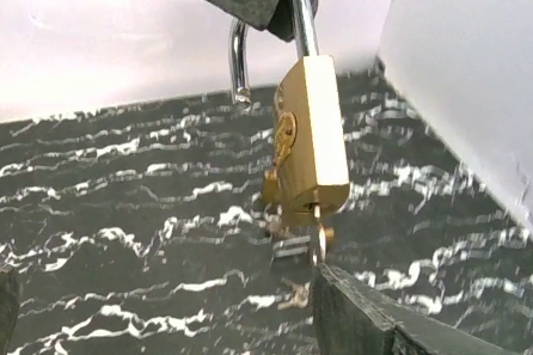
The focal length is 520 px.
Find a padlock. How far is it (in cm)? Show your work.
Pixel: (310, 153)
Opposite edges: (274, 102), (337, 94)
Span in the image = sqrt((337 - 274)^2 + (102 - 94)^2) = 64 px
Physical span ≈ 1.9 cm
Depth = focal length * physical span / span in the image = 520 * 1.9 / 64 = 15.4 cm
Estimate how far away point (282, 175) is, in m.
0.153
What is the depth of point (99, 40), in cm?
75.9
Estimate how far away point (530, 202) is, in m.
0.655
